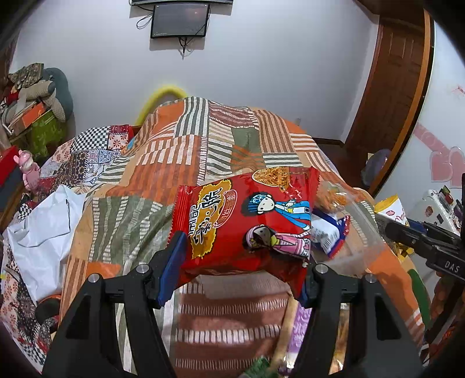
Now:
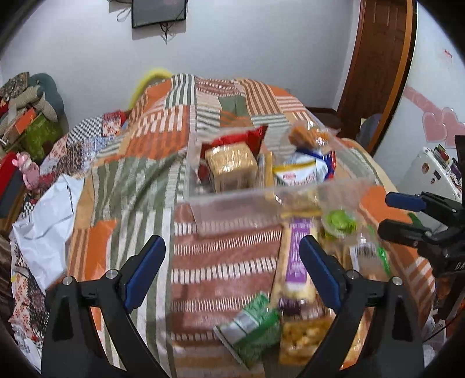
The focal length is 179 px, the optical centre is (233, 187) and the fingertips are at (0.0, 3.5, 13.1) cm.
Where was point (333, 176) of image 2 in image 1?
[343, 242]
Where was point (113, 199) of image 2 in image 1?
[115, 242]
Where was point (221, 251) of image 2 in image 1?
[227, 316]
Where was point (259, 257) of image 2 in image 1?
[263, 325]
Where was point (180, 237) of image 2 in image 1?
[185, 295]
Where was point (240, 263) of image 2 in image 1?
[245, 330]
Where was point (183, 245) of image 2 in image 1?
[188, 305]
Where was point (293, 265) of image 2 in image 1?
[295, 336]
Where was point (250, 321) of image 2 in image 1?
out of view
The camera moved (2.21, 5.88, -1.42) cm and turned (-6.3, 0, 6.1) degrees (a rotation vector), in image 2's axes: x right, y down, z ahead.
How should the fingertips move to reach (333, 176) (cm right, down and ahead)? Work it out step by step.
Match in image 1: (343, 242)
Lens distortion: too large to triangulate
Estimated depth ~ 25.5 cm
Right of the camera ~ 16.1 cm
Down from the camera ~ -1.8 cm
From the fingertips = (right, down, depth) - fingertips = (16.1, -1.8, 25.5) - (0.0, 3.5, 13.1) = (16.1, -5.3, 12.4) cm
Between the fingers? no
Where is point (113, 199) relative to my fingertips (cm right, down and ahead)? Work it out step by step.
Match in image 1: (115, 242)
Lens distortion: too large to triangulate
Estimated depth ~ 24.0 cm
Right of the camera ~ -19.1 cm
Down from the camera ~ 1.9 cm
From the fingertips = (right, down, depth) - fingertips = (-19.1, 1.9, 24.0) - (0.0, 3.5, 13.1) = (-19.1, -1.6, 10.9) cm
Between the fingers? no
